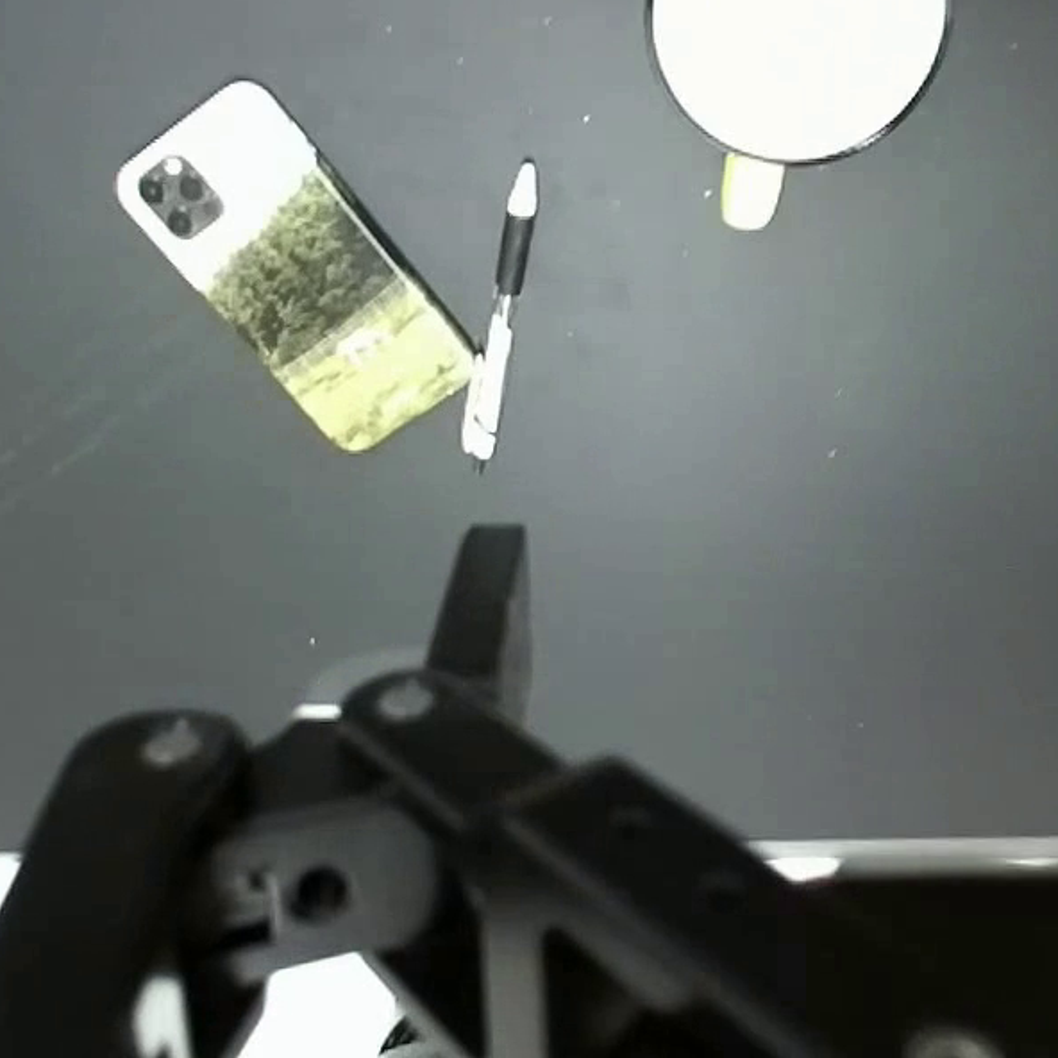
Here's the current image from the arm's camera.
Viewed upside down, would the cup look higher in the photo than the phone?
[1] yes
[2] no
2
If this image were projected onto a thin translucent screen, which side of the phone would the cup seem to be on, left or right, to someone standing beside the projector?
[1] left
[2] right
2
In the camera image, which way does the gripper travel when it goes straight from the cup over to the phone: right or left?
[1] left
[2] right
1
